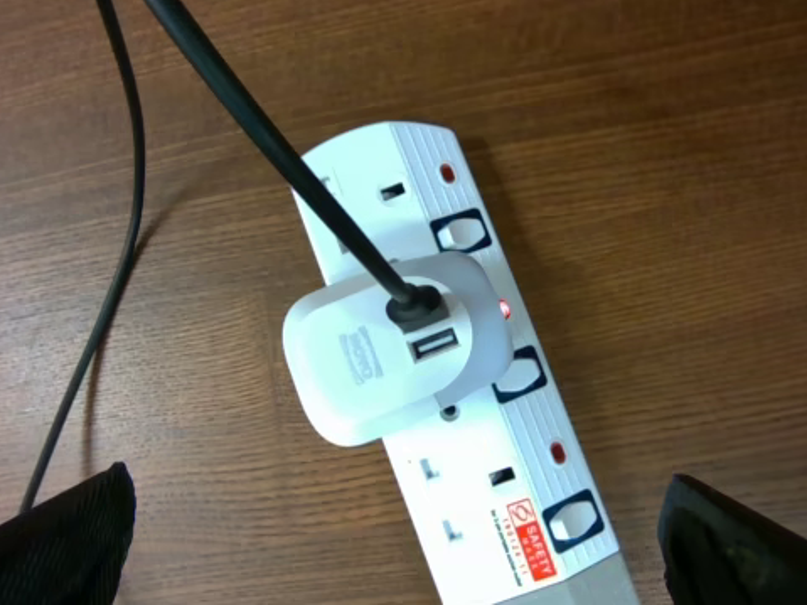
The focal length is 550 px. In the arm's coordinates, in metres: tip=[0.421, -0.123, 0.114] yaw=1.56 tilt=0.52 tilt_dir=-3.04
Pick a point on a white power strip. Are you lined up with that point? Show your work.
White power strip: at (509, 514)
Going straight down, the gripper lands at: (416, 425)
Error right in the image ≈ 0.032 m
Error up in the image ≈ -0.030 m
Image right, in the arm's axes = (cos(yaw), sin(yaw)) = (cos(1.56), sin(1.56)) = (0.011, 1.000)
Image up, in the arm's axes = (-sin(yaw), cos(yaw)) = (-1.000, 0.011)
Move = error right * image right + error up * image up = 0.032 * (0.011, 1.000) + (-0.030) * (-1.000, 0.011) = (0.030, 0.032) m
Target = tip + move = (0.421, -0.123) + (0.030, 0.032) = (0.451, -0.091) m
Length of the move = sqrt(0.030^2 + 0.032^2) = 0.044 m
Lined up (within 0.02 m)? 0.044 >= 0.02, so no
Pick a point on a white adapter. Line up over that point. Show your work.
White adapter: at (381, 376)
Going straight down, the gripper lands at: (416, 425)
Error right in the image ≈ -0.009 m
Error up in the image ≈ 0.019 m
Image right, in the arm's axes = (cos(yaw), sin(yaw)) = (cos(1.56), sin(1.56)) = (0.011, 1.000)
Image up, in the arm's axes = (-sin(yaw), cos(yaw)) = (-1.000, 0.011)
Move = error right * image right + error up * image up = -0.009 * (0.011, 1.000) + 0.019 * (-1.000, 0.011) = (-0.019, -0.009) m
Target = tip + move = (0.421, -0.123) + (-0.019, -0.009) = (0.402, -0.132) m
Length of the move = sqrt((-0.019)^2 + (-0.009)^2) = 0.021 m
Already lined up (within 0.02 m)? 0.021 >= 0.02, so no
